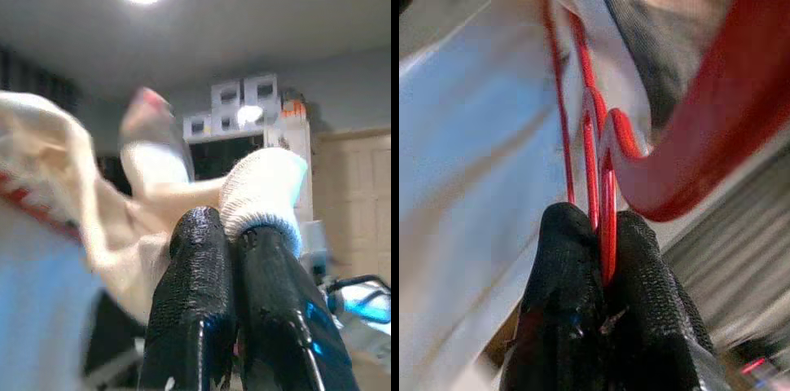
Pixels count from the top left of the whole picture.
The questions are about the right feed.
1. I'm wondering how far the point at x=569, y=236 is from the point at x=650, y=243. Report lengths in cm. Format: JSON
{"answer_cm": 1.8}
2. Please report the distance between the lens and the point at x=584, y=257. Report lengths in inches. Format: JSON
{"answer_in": 2.7}
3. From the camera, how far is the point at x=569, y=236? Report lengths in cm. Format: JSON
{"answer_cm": 7.2}
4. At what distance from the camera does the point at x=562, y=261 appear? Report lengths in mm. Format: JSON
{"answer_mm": 65}
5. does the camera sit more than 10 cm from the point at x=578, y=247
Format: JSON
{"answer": false}
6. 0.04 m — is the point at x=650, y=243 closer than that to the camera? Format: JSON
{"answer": false}
